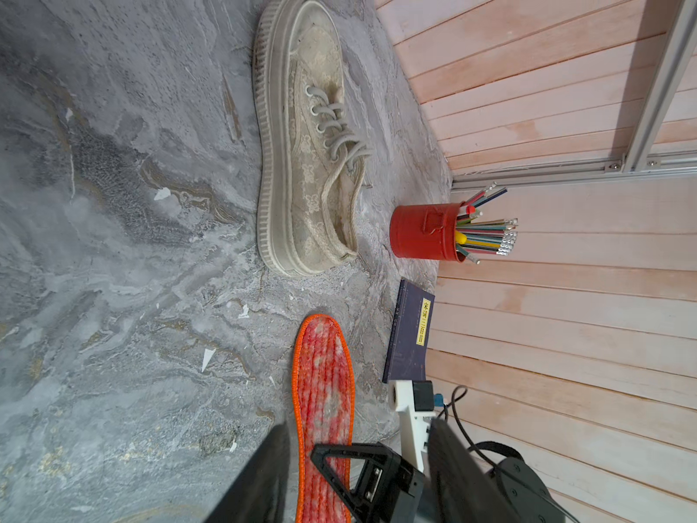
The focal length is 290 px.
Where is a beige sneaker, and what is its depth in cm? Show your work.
Position in the image: (313, 151)
Edges: (262, 138), (357, 136)
Size in pixels = sqrt((357 - 262)^2 + (138 - 136)^2) = 95 px
True size: about 9.0 cm
Depth = focal length * true size / size in pixels = 290 * 9.0 / 95 = 27.5 cm
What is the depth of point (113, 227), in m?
0.197
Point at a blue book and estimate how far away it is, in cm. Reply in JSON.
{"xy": [415, 302], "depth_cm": 58.4}
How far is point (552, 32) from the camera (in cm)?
45.0
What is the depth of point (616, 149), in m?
0.635
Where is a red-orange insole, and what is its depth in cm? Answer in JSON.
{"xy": [322, 371], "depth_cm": 36.9}
